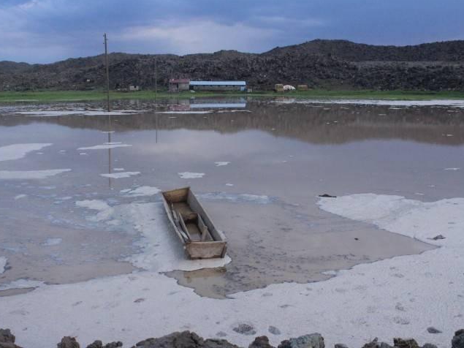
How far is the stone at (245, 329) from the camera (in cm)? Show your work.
Endpoints: (233, 328), (255, 332)
Real size ≈ 25.9 cm
Apparent size = √((255 − 233)² + (332 − 328)²) = 22 px
Focal length ≈ 500 px
Distance from the camera = focal length × real size ÷ apparent size = 500 × 25.9 ÷ 22 = 588.6 cm
